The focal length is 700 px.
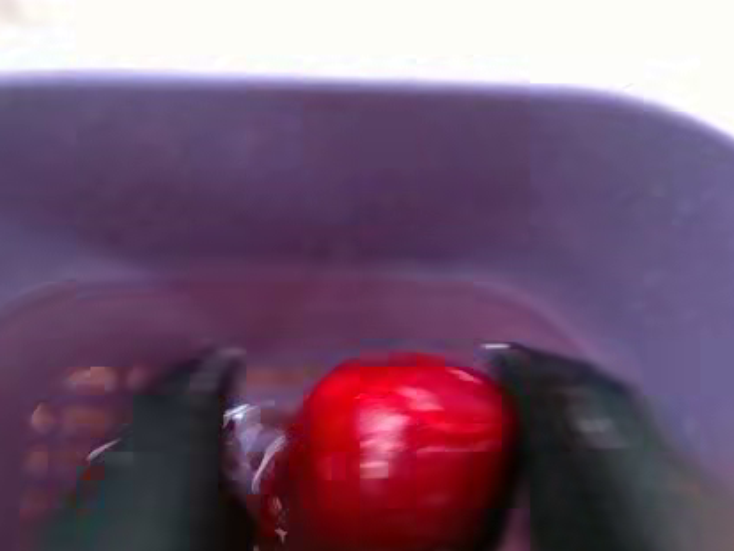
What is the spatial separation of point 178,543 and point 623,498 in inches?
1.57

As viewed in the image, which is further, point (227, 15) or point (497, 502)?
point (227, 15)

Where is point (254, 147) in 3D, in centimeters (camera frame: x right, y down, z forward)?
(-1.5, -1.6, 9.0)

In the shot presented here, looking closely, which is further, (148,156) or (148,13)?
(148,13)

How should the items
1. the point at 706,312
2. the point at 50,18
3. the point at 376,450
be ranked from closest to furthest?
the point at 376,450 → the point at 706,312 → the point at 50,18

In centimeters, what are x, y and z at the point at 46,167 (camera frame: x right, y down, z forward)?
(-4.4, -1.5, 9.2)

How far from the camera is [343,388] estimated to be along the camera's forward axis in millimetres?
79

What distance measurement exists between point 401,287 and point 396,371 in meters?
0.04

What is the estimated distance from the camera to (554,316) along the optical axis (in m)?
0.12

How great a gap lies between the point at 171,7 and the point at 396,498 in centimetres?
13.6

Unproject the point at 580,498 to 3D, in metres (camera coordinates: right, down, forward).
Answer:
(0.021, 0.022, 0.068)

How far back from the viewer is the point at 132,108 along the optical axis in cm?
8.3

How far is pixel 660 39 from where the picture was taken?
0.573 feet

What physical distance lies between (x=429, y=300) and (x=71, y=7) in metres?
0.11

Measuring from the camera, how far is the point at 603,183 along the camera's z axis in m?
0.09

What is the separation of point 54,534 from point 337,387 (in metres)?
0.03

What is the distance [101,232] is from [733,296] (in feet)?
0.30

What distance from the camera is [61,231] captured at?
0.11 m

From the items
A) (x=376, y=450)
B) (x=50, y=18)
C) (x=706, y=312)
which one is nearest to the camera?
(x=376, y=450)

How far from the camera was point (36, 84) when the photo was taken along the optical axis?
3.09 inches

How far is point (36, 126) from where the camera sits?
0.09m

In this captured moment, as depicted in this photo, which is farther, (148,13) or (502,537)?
(148,13)

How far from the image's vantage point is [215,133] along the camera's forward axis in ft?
0.29
